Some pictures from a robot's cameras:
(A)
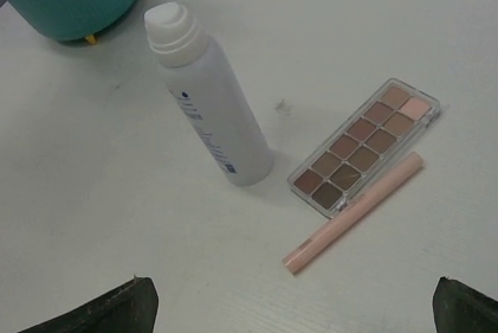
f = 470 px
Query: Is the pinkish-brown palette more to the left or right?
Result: right
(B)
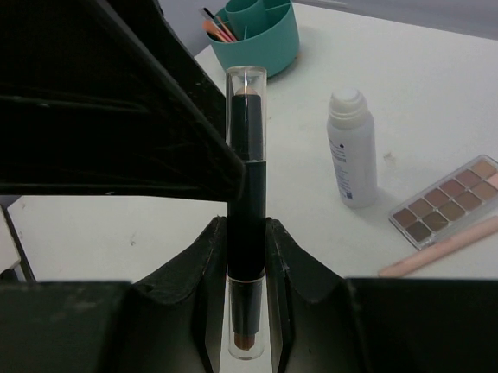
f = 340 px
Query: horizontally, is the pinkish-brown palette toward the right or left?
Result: right
